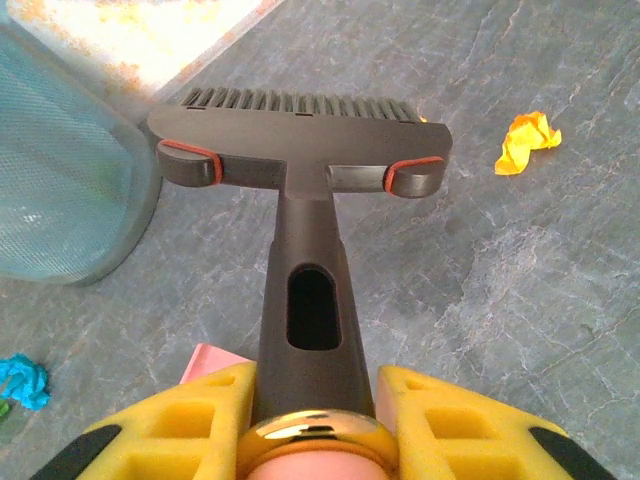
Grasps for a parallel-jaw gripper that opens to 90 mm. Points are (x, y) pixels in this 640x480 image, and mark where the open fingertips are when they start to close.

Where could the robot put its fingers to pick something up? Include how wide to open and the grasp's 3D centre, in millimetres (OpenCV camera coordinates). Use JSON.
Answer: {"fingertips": [[519, 109], [541, 167]], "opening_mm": 51, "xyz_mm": [147, -71, 277]}

